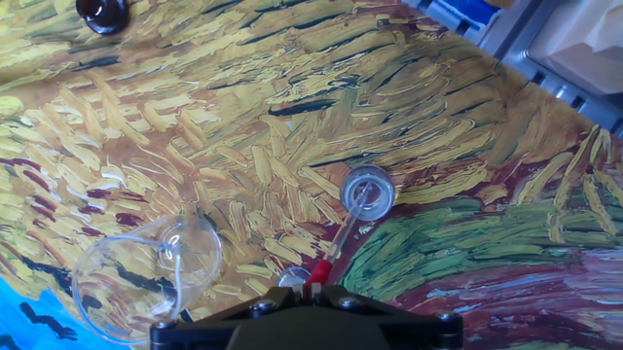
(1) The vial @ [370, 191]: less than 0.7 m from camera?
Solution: yes
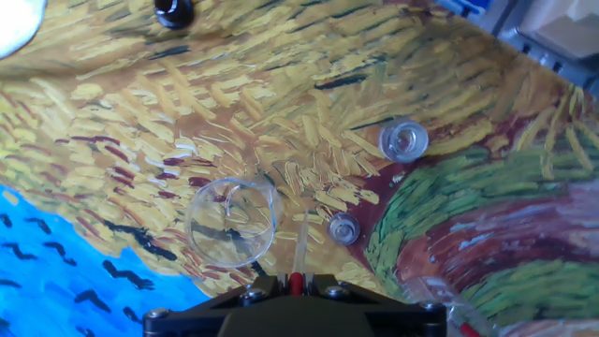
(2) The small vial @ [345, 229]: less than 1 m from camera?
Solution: yes
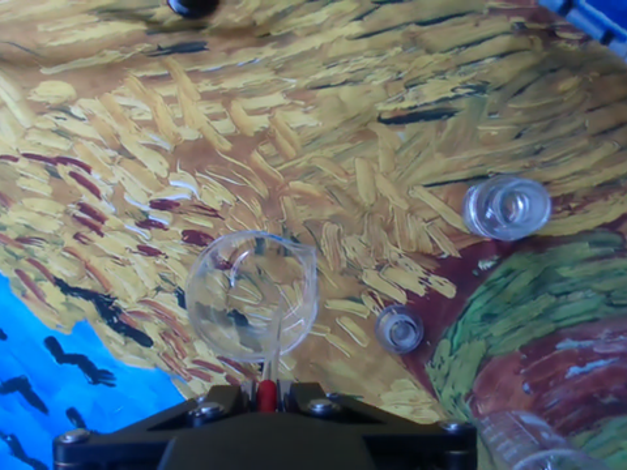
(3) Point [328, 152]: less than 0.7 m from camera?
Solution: yes
